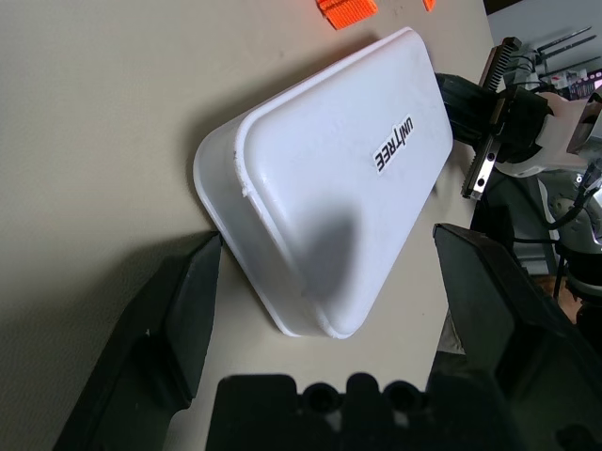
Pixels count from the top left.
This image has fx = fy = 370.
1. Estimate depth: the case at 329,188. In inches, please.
Somewhere near 5.6 inches.
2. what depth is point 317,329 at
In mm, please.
Roughly 139 millimetres.
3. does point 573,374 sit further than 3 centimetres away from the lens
yep
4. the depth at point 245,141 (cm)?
11.4 centimetres from the camera.
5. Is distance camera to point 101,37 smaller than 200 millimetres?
yep
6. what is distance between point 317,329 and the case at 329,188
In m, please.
About 0.053 metres apart.
